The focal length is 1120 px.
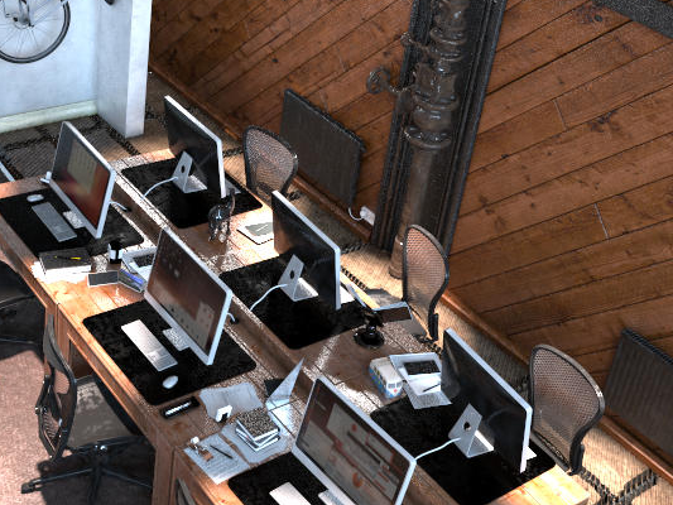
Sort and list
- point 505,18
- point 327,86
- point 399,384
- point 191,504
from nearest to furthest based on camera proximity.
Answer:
point 191,504 → point 399,384 → point 505,18 → point 327,86

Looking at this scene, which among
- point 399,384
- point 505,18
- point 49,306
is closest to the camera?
point 399,384

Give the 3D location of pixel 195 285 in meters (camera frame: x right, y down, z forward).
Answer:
(-0.79, 0.18, 6.36)

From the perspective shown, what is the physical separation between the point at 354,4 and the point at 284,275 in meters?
2.55

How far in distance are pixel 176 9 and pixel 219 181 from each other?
3456 mm

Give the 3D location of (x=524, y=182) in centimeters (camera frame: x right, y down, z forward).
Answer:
(129, -48, 762)

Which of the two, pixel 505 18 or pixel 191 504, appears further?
pixel 505 18

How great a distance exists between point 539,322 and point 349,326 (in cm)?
164

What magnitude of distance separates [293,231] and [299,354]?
0.77 metres

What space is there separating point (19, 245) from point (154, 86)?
13.1 ft

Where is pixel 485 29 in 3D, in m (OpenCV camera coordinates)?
(1.02, -1.53, 7.55)

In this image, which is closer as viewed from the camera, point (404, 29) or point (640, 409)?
point (640, 409)

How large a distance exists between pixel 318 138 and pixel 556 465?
3911mm

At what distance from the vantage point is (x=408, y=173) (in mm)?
8749

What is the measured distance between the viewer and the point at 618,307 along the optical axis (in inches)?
287

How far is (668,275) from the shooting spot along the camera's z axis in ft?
22.5

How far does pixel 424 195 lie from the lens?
8.36 m

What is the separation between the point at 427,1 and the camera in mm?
7935

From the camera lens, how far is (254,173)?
331 inches

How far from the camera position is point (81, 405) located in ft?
21.3

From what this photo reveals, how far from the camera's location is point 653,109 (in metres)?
6.61

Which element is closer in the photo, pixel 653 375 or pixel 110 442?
pixel 110 442

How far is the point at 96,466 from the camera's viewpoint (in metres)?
6.58
